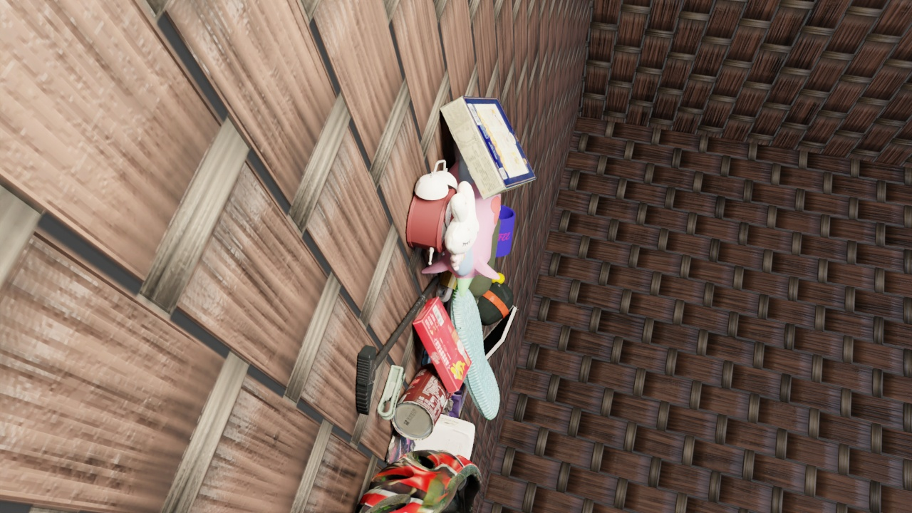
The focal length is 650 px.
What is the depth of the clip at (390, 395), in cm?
93.3
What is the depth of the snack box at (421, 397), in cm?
104.3
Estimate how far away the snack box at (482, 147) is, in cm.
96.7
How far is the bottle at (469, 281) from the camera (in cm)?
124.3
